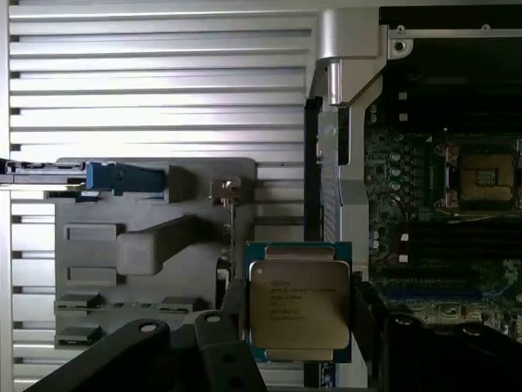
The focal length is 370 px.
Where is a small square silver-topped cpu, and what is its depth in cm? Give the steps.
Location: (300, 298)
Opposite edges: (299, 261), (299, 348)
Apparent span = 348 − 261 = 87 px
Actual span ≈ 3.4 cm
Depth = focal length × actual span / apparent span = 370 × 3.4 / 87 = 14.5 cm
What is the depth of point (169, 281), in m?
0.389
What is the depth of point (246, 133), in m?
0.391
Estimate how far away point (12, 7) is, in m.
0.399
